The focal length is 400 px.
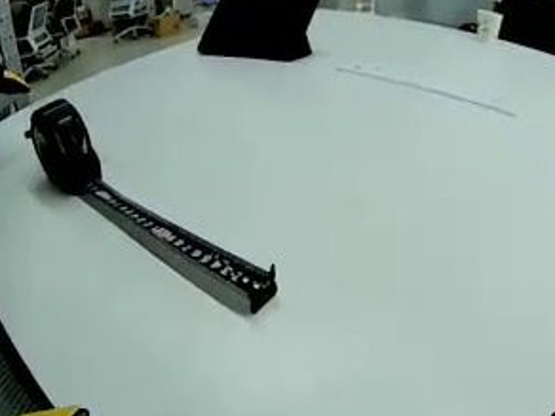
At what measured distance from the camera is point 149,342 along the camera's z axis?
0.226 metres

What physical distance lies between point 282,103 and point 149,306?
1.007 feet

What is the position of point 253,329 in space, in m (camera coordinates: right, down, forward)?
(-0.015, 0.071, 0.230)

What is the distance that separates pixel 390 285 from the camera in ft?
0.809

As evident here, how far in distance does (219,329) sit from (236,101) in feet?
1.075

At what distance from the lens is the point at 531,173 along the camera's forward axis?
332 mm

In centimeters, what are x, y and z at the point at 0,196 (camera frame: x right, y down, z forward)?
(-30.8, -1.4, 37.1)

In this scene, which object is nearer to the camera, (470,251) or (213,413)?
(213,413)

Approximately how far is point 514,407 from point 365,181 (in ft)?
0.717

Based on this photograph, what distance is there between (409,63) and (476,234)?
0.402m

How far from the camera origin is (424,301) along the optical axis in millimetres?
234

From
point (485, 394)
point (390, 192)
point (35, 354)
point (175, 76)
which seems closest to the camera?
point (485, 394)

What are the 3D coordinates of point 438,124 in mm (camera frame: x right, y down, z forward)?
(176, -94, 413)

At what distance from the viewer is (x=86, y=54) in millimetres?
3705

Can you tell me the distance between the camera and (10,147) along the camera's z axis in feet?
1.539

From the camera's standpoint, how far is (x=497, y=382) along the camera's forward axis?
182 mm

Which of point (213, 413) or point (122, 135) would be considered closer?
point (213, 413)

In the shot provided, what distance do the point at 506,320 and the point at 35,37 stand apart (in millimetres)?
4585

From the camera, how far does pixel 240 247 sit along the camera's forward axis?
0.938 ft

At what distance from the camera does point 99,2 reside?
13.706 feet

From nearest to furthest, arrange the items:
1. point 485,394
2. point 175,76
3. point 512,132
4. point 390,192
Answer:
point 485,394, point 390,192, point 512,132, point 175,76

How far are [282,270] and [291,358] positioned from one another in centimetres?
6.7
